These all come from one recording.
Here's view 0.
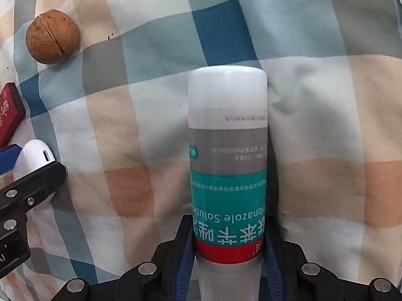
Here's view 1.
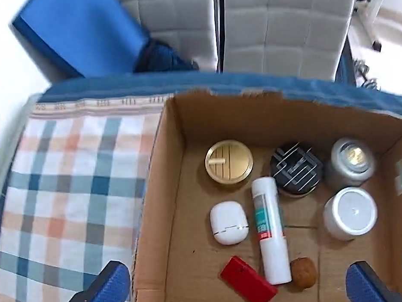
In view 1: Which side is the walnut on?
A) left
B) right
B) right
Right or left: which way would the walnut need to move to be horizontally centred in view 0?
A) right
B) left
A) right
